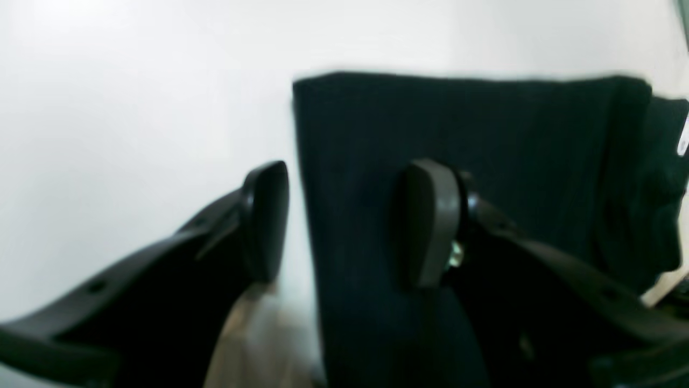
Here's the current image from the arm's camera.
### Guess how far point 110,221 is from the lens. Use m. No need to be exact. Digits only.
0.09

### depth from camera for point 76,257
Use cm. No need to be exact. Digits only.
9

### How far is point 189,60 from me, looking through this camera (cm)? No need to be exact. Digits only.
10

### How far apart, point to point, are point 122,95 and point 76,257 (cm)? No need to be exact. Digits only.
5

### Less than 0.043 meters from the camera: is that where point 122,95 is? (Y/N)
N

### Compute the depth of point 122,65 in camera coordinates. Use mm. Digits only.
88

